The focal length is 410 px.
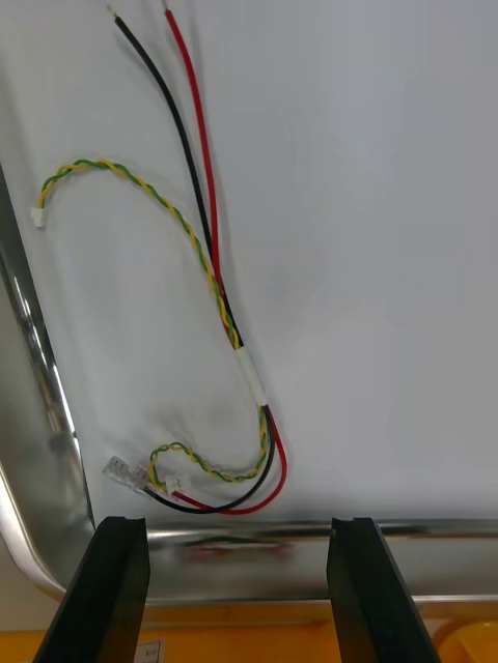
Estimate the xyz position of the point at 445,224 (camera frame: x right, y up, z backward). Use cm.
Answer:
(6.4, 3.3, -12.6)

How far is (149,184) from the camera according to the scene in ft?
0.421

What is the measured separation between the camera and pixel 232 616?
0.646 ft

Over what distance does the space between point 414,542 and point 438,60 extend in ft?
0.540

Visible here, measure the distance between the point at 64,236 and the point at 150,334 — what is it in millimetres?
43

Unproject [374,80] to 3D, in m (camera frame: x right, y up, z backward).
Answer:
(0.038, 0.071, -0.114)

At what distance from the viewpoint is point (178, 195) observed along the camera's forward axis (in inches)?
5.07

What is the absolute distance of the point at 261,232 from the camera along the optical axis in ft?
0.430

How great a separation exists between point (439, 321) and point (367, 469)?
6.3cm

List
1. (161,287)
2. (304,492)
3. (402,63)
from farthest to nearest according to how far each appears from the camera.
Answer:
(304,492) → (161,287) → (402,63)

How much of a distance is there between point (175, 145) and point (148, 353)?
0.070 m

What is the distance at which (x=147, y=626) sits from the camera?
20.3 cm

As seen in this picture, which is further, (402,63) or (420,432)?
(420,432)

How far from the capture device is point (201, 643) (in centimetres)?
19.3

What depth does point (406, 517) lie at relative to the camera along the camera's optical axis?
0.164 meters

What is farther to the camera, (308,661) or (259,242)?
(308,661)

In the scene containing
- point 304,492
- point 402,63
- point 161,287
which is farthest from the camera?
point 304,492

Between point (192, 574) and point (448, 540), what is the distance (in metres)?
0.101

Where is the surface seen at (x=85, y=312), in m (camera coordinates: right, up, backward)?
(-0.055, 0.007, -0.145)

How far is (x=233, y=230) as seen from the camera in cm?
13.1

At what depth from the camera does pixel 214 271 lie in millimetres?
136

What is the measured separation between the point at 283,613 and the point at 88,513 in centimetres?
10.5
